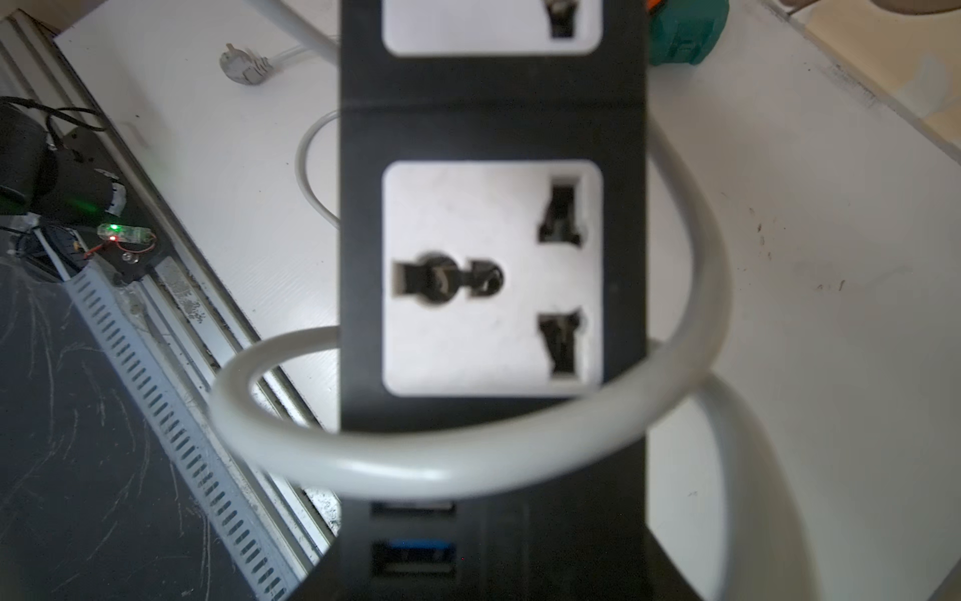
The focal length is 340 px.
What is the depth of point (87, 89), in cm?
42.1
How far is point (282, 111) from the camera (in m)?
0.407
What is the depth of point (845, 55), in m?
0.415
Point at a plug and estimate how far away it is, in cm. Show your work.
Location: (492, 228)
Edge pixels: (384, 278), (602, 278)
Size in the image = 602 − 384 = 218 px
True size ≈ 3.7 cm
Depth = focal length × true size / size in the image = 340 × 3.7 / 218 = 5.8 cm
